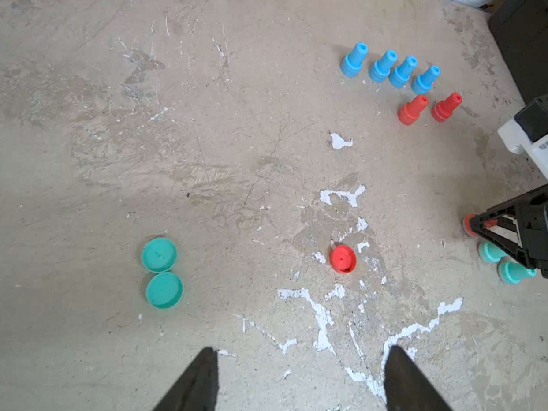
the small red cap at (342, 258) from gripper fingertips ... 20.8 cm.
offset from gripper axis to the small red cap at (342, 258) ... Right: 3.8 cm and down: 10.0 cm.
